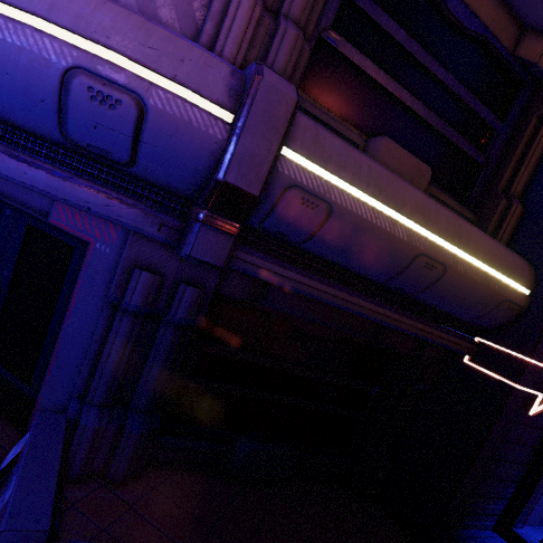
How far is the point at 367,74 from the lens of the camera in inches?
195

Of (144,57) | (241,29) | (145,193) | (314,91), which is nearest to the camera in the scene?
(144,57)

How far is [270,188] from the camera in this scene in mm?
3452

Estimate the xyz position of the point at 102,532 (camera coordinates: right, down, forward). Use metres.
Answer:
(-1.75, 2.70, 3.38)

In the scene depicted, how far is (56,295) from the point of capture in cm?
430

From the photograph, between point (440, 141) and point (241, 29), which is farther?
point (440, 141)

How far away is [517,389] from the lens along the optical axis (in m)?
5.23

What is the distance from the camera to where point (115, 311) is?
12.9 feet

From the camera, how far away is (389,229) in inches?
161

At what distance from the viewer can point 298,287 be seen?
4192 mm

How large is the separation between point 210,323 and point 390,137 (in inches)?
143

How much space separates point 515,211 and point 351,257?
3.40m

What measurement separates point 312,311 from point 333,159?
233 cm

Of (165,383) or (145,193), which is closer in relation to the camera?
(145,193)

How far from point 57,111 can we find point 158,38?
0.99m

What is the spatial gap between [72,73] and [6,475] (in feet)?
11.6

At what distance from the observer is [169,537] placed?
3.65 meters

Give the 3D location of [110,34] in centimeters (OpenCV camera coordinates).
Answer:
(-124, -179, 283)

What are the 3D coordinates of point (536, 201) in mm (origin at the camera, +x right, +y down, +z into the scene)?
(4133, -1055, 5975)

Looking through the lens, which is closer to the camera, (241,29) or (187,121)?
(187,121)

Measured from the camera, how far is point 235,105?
124 inches

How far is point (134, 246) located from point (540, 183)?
6.21m

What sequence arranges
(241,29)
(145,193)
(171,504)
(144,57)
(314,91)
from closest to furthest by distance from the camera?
(144,57)
(145,193)
(241,29)
(171,504)
(314,91)
